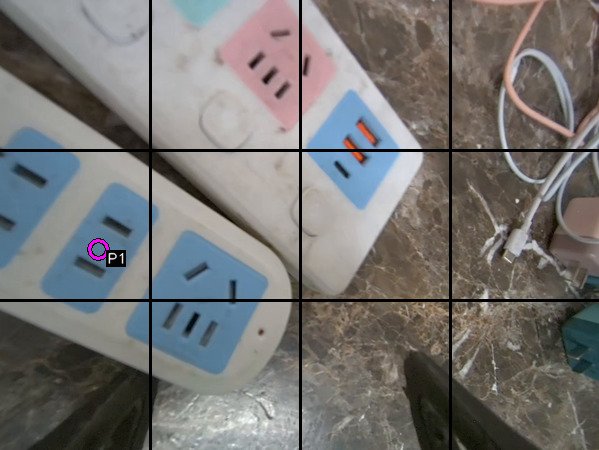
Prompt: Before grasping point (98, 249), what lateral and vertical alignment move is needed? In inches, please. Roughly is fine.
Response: left 2, up 2

